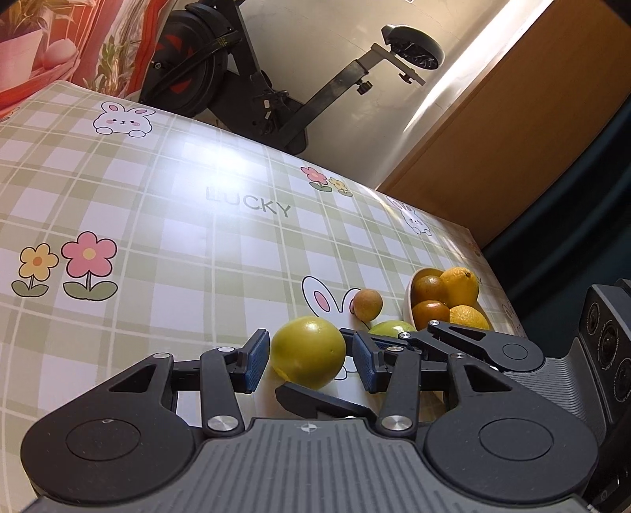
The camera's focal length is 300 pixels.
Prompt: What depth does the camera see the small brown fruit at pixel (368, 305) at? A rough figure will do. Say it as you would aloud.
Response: twenty-four centimetres

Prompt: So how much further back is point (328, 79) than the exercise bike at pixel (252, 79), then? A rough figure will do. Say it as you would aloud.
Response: thirty-nine centimetres

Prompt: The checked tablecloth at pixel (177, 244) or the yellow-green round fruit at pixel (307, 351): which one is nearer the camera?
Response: the yellow-green round fruit

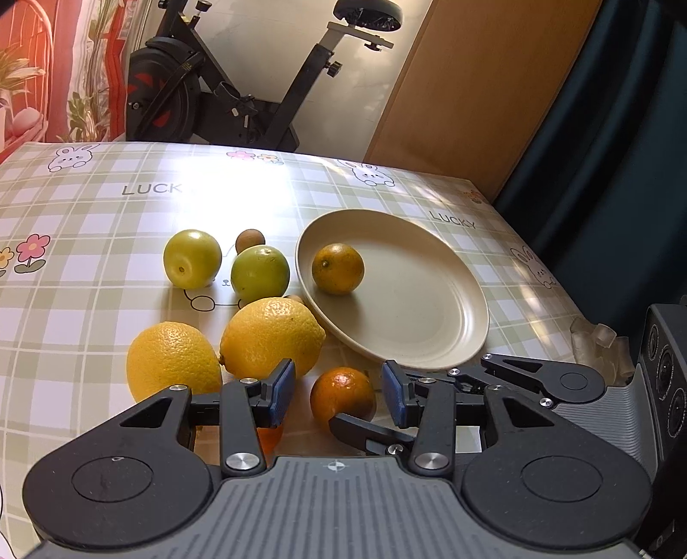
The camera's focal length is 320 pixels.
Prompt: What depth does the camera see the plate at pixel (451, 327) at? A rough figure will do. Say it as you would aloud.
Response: twenty-nine centimetres

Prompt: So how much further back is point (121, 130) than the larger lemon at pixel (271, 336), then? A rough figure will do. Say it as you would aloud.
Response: sixty-seven centimetres

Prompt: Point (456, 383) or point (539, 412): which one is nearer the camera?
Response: point (539, 412)

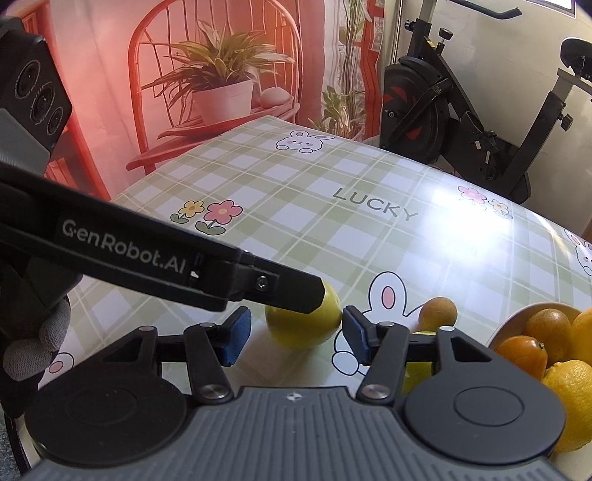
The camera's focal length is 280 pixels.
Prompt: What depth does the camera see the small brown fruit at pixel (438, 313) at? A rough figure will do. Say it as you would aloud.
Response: sixteen centimetres

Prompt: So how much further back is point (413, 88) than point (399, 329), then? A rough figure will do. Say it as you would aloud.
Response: seventy-nine centimetres

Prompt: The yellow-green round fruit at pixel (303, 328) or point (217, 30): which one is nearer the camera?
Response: the yellow-green round fruit at pixel (303, 328)

